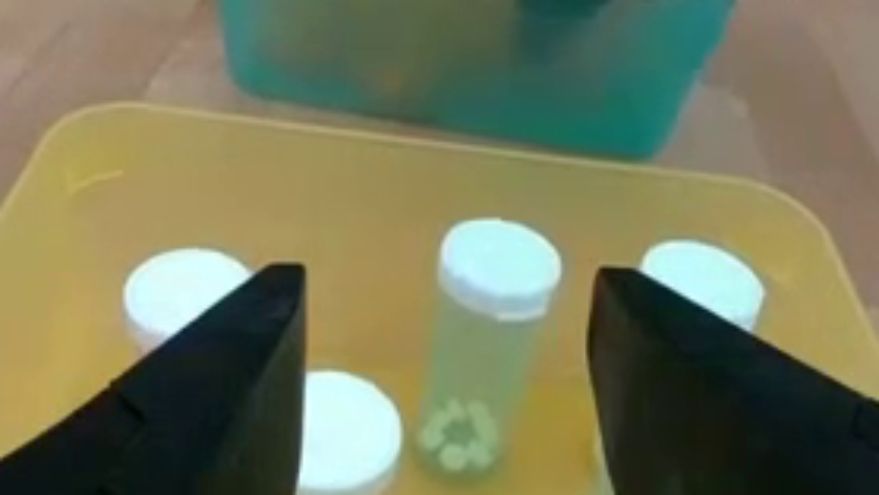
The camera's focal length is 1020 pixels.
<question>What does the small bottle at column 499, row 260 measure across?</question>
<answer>0.022 m</answer>
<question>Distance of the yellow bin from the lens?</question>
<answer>0.263 m</answer>
